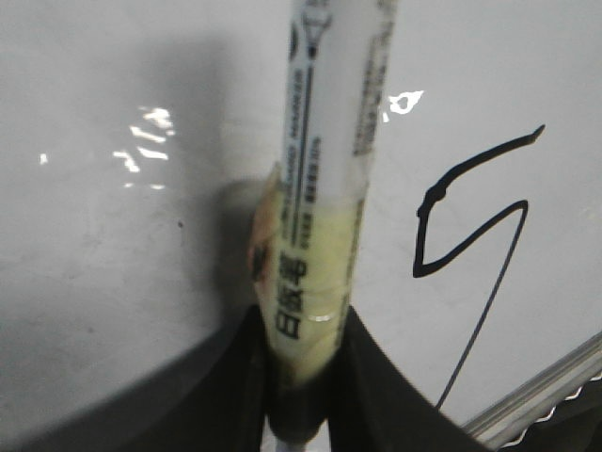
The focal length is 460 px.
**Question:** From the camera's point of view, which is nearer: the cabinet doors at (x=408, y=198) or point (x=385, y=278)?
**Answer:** No cabinet doors in this image.

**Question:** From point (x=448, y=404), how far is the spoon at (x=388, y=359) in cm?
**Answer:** No spoon visible.

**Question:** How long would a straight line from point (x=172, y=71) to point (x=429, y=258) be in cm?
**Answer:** 10.1

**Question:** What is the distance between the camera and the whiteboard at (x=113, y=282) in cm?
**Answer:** 10.3

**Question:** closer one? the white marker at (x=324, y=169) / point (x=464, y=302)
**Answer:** white marker at (x=324, y=169)

